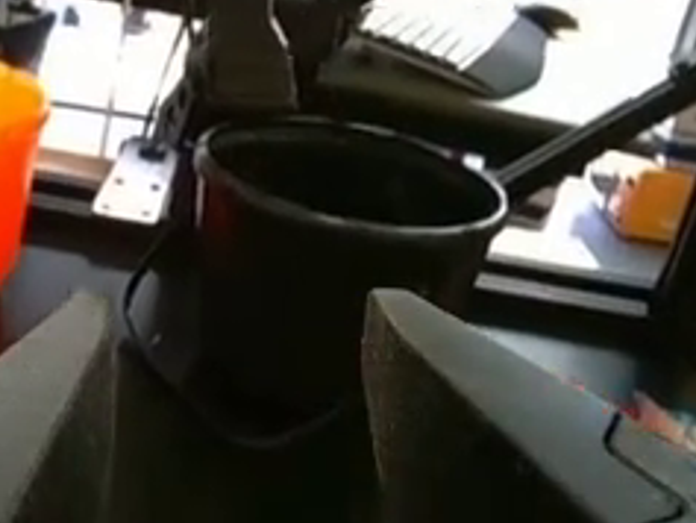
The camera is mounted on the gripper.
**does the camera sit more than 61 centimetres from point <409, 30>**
yes

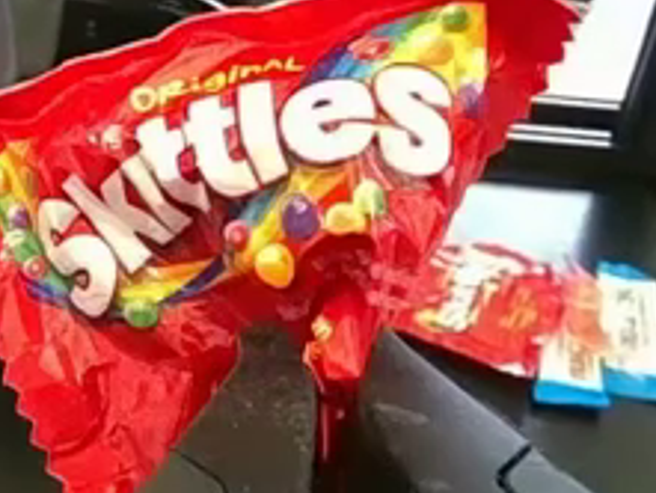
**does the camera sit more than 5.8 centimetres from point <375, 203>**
yes

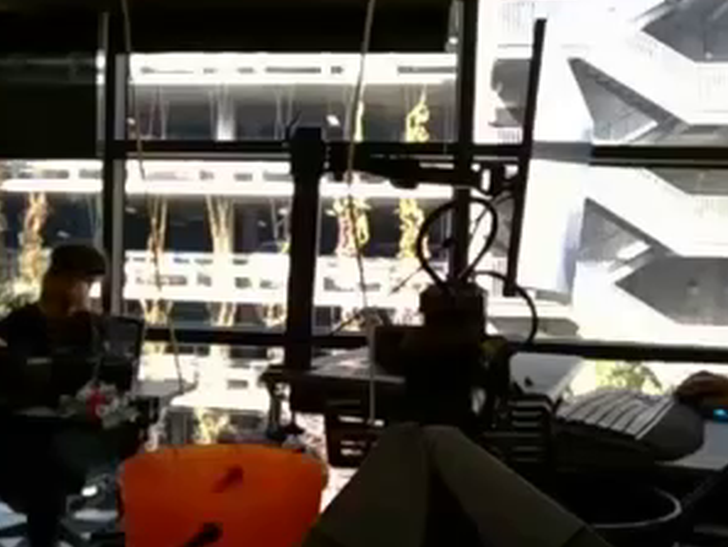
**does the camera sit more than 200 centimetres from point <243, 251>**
yes

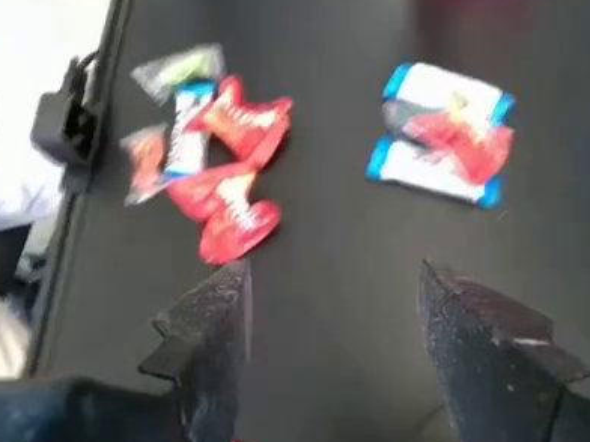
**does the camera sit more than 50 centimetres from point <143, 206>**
no

